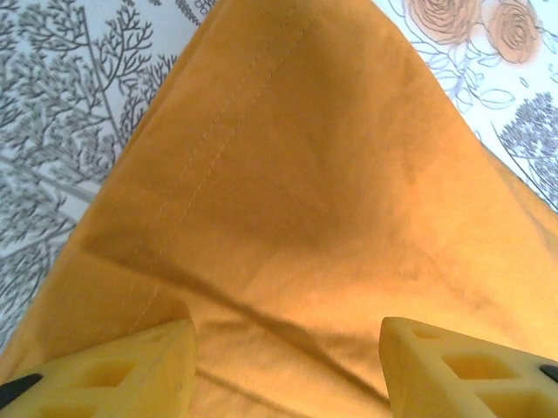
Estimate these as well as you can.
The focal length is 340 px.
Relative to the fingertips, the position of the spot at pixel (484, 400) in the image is lower.
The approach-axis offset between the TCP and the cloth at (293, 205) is 2.9cm.
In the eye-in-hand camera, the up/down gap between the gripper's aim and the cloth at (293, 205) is 2.5cm up.
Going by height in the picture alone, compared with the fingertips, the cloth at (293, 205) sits higher.
